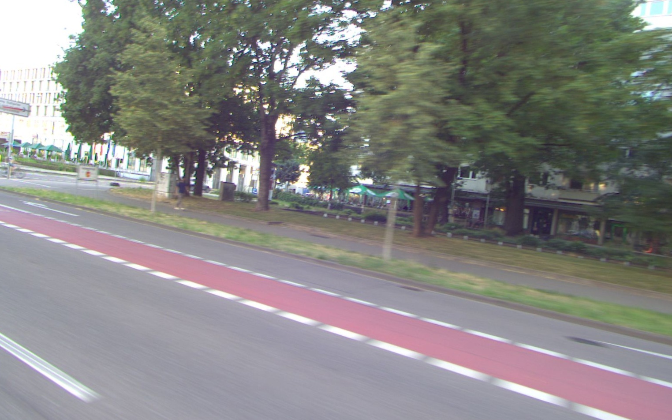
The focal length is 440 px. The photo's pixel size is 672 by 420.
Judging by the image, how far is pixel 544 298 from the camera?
10496 millimetres

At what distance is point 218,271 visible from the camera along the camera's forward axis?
8314mm

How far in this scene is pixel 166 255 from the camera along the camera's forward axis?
9.25 meters

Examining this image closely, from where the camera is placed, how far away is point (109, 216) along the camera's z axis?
16.2 m

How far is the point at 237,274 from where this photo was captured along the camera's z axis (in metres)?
8.43

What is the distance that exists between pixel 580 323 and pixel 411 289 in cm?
331

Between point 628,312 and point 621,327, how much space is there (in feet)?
5.88

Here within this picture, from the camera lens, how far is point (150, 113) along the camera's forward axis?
1671cm

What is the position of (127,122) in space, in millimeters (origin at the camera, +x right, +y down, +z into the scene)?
(-7657, -3087, 15466)

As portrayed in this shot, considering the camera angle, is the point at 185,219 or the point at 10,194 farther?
the point at 10,194

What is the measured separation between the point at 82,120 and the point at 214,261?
18567 mm

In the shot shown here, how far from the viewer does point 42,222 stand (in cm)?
1143

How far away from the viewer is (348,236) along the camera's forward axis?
1811 cm

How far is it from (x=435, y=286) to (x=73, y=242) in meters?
8.04

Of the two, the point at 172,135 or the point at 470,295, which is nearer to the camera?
the point at 470,295

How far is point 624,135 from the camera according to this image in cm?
1932

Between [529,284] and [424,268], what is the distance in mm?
2884

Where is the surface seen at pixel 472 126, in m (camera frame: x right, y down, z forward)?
(4.17, -2.48, 13.71)

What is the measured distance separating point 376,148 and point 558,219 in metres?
44.1

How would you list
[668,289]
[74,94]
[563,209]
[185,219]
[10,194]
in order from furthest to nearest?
[563,209]
[74,94]
[10,194]
[185,219]
[668,289]

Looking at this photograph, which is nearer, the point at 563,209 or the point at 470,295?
the point at 470,295

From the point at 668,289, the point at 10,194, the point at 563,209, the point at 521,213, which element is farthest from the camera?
the point at 563,209

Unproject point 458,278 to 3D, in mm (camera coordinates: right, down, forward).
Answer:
(3278, 1776, 11995)
